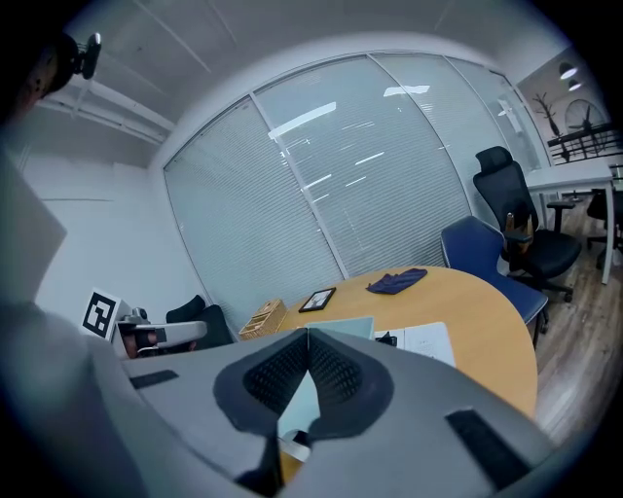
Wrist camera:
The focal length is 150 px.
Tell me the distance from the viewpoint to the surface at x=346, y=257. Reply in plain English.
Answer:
Seen from the camera, the surface at x=346, y=257 lies at a depth of 86 cm.
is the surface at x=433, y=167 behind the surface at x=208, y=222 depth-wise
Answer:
No
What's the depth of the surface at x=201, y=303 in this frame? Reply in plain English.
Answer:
Along the camera's viewing axis, the surface at x=201, y=303 is 95 cm out.
